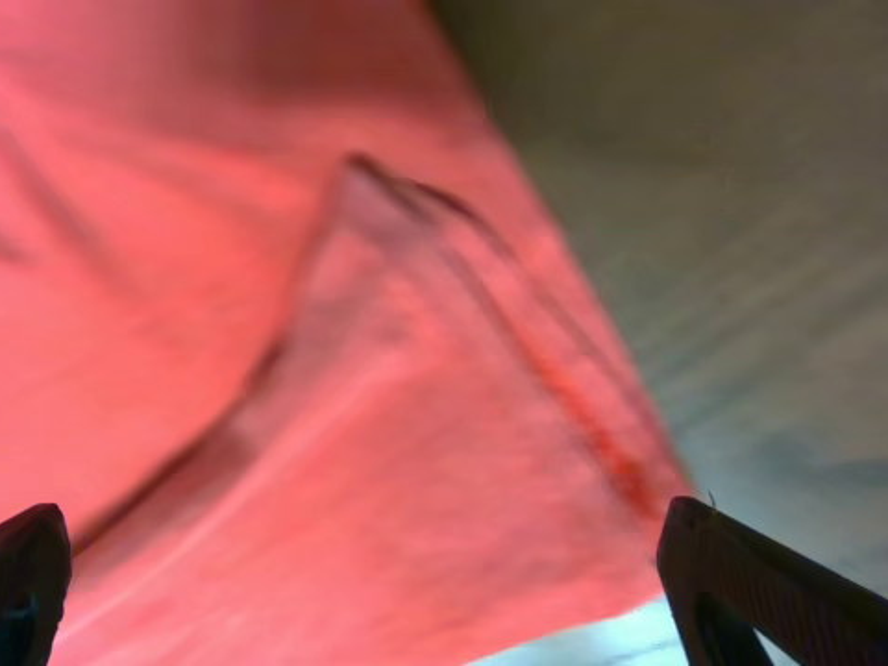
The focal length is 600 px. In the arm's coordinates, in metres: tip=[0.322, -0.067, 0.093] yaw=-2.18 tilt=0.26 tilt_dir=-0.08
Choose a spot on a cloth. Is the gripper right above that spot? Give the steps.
Cloth: at (145, 320)
Going straight down, the gripper lands at: (402, 374)
Gap right in the image ≈ -0.088 m
Gap up in the image ≈ 0.014 m
Image right, in the arm's axes = (cos(yaw), sin(yaw)) = (cos(-2.18), sin(-2.18)) = (-0.572, -0.820)
Image up, in the arm's axes = (-sin(yaw), cos(yaw)) = (0.820, -0.572)
Move = gap right × image right + gap up × image up = -0.088 × (-0.572, -0.820) + 0.014 × (0.820, -0.572) = (0.062, 0.064) m
New position = tip + move = (0.322, -0.067) + (0.062, 0.064) = (0.384, -0.003) m
Distance to move = √(0.062² + 0.064²) = 0.089 m
Lined up (within 0.02 m)? 0.089 ≥ 0.02, so no
